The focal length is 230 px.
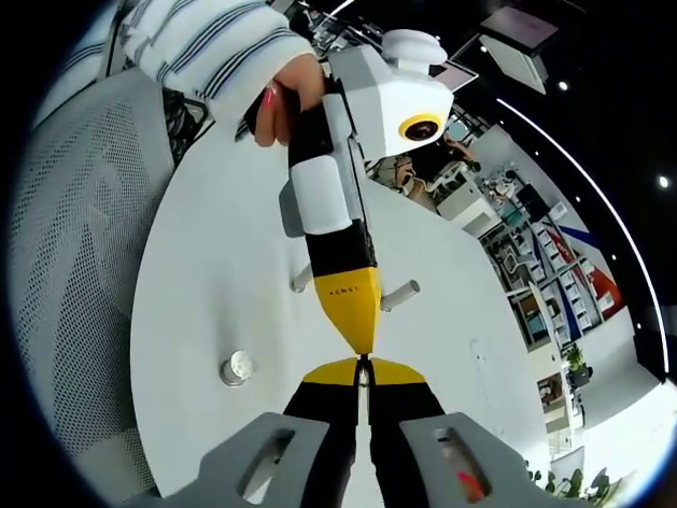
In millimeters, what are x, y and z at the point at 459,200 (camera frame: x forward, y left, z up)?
(3038, -1796, 816)

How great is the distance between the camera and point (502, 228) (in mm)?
3831

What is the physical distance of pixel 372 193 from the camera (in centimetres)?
53.2

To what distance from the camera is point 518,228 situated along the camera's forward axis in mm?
3915

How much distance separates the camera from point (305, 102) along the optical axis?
0.319 ft

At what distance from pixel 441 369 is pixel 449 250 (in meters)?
0.406

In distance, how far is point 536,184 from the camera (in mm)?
3523

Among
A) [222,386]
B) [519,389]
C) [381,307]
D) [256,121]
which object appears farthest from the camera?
[519,389]

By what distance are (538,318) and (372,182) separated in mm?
4705

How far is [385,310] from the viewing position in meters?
0.326

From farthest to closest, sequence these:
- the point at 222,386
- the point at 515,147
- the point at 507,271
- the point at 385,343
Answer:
the point at 515,147, the point at 507,271, the point at 385,343, the point at 222,386

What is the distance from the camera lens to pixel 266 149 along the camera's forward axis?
39.0cm

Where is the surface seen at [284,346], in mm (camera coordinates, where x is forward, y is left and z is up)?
(216, 56, -93)

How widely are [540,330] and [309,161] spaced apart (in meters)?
4.983

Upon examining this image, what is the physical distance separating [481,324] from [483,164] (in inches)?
217.01

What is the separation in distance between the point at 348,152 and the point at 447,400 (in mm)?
384

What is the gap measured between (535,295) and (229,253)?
10.001ft

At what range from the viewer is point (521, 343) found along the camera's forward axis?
25.99 inches

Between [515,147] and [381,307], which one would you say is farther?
[515,147]

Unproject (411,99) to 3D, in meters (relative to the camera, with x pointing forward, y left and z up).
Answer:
(0.096, -0.037, 0.081)

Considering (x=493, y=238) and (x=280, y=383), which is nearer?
(x=280, y=383)

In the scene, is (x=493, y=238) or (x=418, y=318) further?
(x=493, y=238)

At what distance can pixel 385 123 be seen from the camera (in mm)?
113
